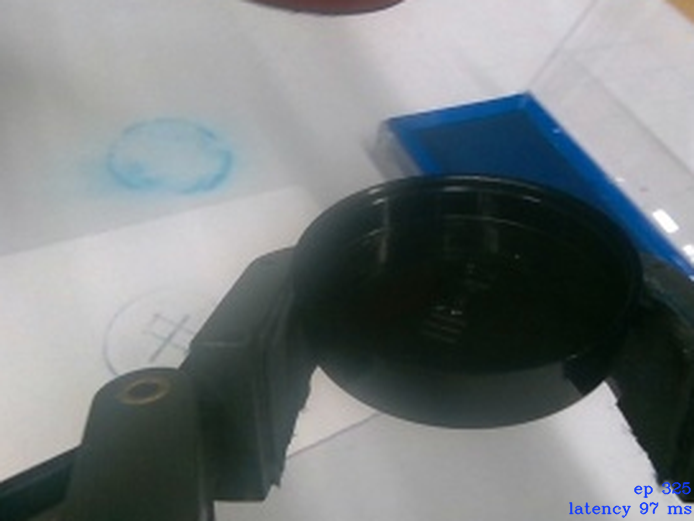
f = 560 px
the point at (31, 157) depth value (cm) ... 23.3
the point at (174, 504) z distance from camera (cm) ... 5.3
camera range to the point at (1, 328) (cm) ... 18.7
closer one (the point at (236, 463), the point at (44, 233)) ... point at (236, 463)
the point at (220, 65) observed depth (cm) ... 28.4
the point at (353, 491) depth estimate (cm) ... 16.6
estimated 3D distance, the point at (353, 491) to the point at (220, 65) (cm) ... 21.3
